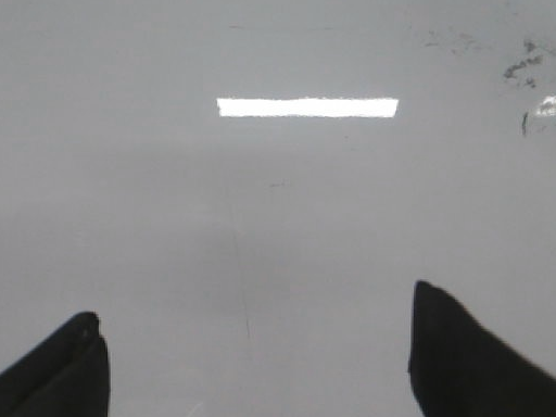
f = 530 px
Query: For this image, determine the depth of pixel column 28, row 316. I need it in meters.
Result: The camera is 0.345 meters from pixel column 28, row 316.
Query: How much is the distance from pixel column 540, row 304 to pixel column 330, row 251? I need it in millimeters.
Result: ~133 millimeters
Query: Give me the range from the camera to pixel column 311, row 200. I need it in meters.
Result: It's about 0.340 meters away.
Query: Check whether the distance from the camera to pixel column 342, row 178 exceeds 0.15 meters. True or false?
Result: True
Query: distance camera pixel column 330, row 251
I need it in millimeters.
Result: Looks like 342 millimeters.
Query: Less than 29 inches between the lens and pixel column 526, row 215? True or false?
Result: True
